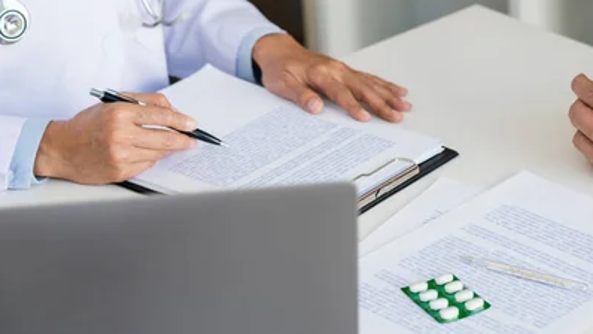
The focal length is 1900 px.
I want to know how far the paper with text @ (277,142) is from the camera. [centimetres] About 171.6 centimetres.
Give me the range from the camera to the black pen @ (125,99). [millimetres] About 1735 millimetres.
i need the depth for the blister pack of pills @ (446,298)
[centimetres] About 147.8 centimetres.
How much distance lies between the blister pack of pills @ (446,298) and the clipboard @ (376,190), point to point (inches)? About 7.1 inches.
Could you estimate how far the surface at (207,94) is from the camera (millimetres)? About 1813 millimetres.
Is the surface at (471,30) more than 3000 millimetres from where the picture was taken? No.
